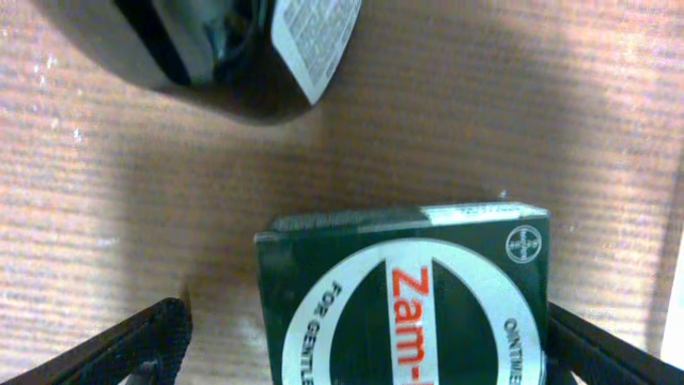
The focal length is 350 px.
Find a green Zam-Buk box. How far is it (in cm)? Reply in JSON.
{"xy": [404, 288], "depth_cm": 7.2}
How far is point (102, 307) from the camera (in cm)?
9.6
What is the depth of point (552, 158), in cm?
9.6
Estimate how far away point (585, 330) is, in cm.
6.9
